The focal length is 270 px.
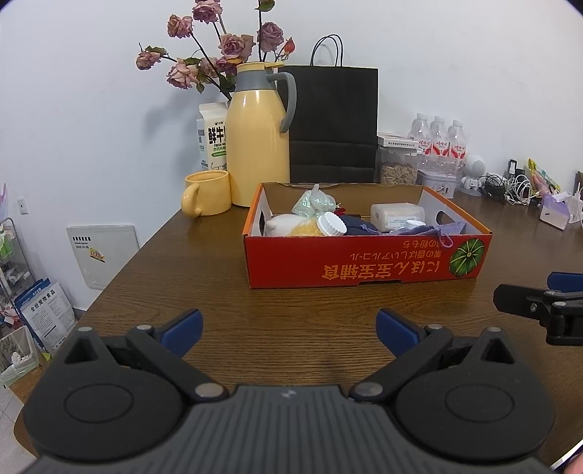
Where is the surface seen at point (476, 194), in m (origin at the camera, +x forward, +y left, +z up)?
(0.717, -0.599, 0.157)

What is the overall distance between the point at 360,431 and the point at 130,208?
1.045m

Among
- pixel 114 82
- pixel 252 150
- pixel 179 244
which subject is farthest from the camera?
pixel 114 82

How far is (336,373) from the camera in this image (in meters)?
0.216

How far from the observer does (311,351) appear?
24.0 centimetres

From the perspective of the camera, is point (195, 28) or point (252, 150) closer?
point (252, 150)

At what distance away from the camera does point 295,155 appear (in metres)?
0.670

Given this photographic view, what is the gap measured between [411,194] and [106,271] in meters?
1.192

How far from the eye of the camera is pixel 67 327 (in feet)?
3.379

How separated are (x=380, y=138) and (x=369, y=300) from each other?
1.525 feet

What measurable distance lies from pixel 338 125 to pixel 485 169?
20.02 inches

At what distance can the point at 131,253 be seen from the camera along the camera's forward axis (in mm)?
960

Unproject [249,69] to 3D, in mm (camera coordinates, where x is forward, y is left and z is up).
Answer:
(469, 83, 356)

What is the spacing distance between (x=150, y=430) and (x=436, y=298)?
33.3 cm

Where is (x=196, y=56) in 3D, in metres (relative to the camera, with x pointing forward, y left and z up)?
(0.638, 0.280, 0.559)

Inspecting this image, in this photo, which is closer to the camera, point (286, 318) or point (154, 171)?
point (286, 318)

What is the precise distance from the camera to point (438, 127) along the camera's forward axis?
2.230 ft

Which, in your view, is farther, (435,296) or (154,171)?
(154,171)

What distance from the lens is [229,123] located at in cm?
51.6

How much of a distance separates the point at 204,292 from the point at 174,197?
0.642 metres

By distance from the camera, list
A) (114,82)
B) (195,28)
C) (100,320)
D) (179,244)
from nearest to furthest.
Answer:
1. (100,320)
2. (179,244)
3. (195,28)
4. (114,82)

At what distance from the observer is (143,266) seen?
0.372 meters

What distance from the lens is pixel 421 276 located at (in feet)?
1.055
